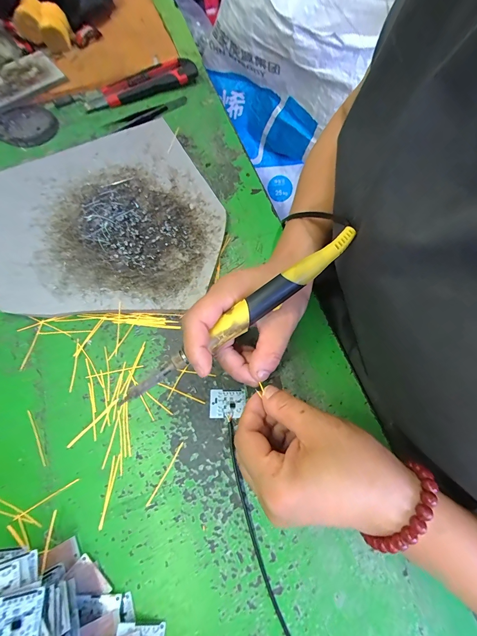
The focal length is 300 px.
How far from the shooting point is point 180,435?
26.1cm

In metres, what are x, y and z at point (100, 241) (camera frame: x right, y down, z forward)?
(-0.151, -0.084, 0.329)

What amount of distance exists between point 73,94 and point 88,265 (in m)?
0.312

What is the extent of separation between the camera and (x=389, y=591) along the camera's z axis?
21.8cm

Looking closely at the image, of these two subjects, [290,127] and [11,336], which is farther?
[290,127]

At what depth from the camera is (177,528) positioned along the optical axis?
23.4 centimetres

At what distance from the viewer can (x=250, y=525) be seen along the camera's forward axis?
0.235m

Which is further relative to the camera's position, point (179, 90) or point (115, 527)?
point (179, 90)

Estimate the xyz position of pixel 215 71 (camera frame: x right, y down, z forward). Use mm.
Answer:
(-55, -601, 733)

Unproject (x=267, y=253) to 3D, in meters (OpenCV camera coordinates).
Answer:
(0.033, -0.072, 0.338)

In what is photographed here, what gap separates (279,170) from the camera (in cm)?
96.3

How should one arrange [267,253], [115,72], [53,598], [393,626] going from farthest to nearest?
1. [115,72]
2. [267,253]
3. [393,626]
4. [53,598]

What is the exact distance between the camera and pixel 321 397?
10.80 inches

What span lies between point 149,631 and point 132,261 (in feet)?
0.990

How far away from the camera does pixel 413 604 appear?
21.5cm

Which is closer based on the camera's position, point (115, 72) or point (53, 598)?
point (53, 598)

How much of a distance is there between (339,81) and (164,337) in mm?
639

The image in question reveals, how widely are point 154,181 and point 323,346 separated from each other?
277 millimetres

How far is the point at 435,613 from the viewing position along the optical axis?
0.212 m

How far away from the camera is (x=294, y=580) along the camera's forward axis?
22.0 cm

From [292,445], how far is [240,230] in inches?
9.66

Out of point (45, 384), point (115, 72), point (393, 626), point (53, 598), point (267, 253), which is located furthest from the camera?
point (115, 72)

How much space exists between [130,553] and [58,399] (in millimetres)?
140
